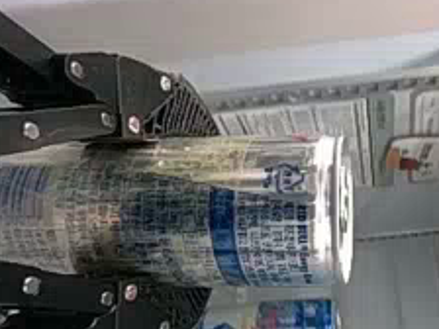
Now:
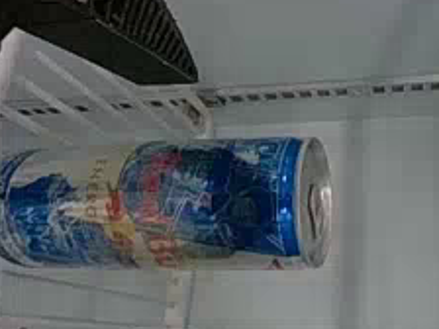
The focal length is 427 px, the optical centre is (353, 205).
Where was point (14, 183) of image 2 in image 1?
[205, 328]
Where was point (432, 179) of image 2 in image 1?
[384, 289]
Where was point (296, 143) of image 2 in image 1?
[329, 301]
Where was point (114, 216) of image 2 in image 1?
out of view
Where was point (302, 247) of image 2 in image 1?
out of view
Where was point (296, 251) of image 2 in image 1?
out of view
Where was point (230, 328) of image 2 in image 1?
out of view
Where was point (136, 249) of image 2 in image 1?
out of view
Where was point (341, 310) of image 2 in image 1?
out of view
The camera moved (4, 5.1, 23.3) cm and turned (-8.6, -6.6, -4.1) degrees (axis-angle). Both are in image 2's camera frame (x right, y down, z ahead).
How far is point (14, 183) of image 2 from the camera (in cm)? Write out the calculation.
Match in image 1: (205, 328)
Lens distortion: small
Without the rotation = (205, 328) rotated by (8.6, 6.6, 4.1) degrees = (256, 250)
Parallax in x = 256 − 14 = 242 px
Pixels from centre = 256 − 353 = -97 px
Depth = (focal length × move right − pixels from centre × move ahead) ÷ parallax = (427 × 4 − (-97) × 23.3) ÷ 242 = (1708 − (-2260.1)) ÷ 242 = 3968.1 ÷ 242 = 16.4 cm
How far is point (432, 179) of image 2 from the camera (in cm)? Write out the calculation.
Match in image 1: (384, 289)
Lens distortion: small
Without the rotation = (384, 289) rotated by (8.6, 6.6, 4.1) degrees = (429, 228)
Parallax in y = 228 − 179 = 49 px
Pixels from centre = 228 − 205 = 23 px
Depth = (focal length × move down − pixels from centre × move ahead) ÷ parallax = (427 × 5.1 − 23 × 23.3) ÷ 49 = (2177.7 − 535.9) ÷ 49 = 1641.8 ÷ 49 = 33.5 cm
